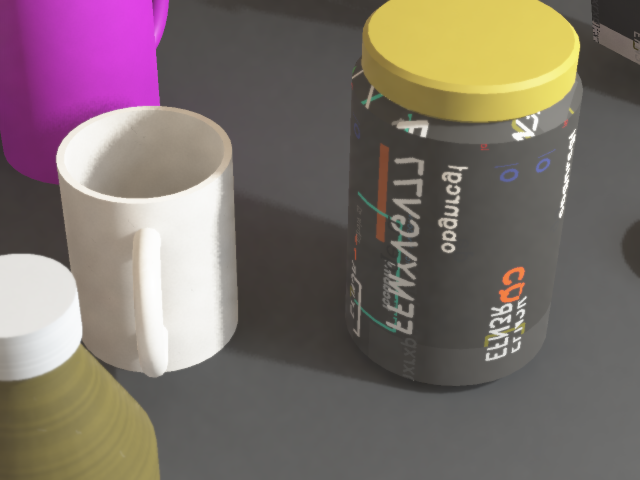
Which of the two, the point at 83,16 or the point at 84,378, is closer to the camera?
the point at 84,378

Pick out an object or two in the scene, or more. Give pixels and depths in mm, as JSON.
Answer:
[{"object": "jar", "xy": [458, 184], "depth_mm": 468}]

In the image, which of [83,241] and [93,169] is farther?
[93,169]

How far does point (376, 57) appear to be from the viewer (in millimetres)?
466

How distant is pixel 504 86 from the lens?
0.450m

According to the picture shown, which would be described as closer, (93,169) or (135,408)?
(135,408)

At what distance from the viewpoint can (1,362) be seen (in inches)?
11.77

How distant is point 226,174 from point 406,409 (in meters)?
0.116

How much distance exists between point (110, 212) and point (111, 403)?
0.175 m

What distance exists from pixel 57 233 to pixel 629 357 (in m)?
0.261

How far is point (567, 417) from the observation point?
522 millimetres

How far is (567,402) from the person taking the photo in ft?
1.734

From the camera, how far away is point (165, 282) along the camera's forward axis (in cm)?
51.2

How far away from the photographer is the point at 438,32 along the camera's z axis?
0.478 metres

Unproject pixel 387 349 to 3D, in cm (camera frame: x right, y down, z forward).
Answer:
(2.7, 4.3, 52.7)

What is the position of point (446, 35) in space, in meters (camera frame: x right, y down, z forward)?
(0.045, -0.073, 0.476)

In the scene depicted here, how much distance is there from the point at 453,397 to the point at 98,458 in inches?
9.30

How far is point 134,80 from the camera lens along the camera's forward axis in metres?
0.626
